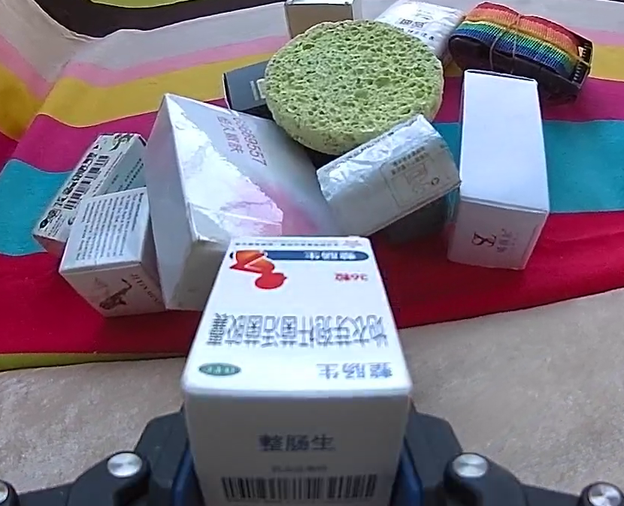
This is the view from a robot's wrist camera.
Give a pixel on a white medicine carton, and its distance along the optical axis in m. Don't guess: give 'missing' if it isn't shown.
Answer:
(297, 362), 0.082 metres
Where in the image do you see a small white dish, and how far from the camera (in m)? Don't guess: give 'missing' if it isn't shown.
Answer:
missing
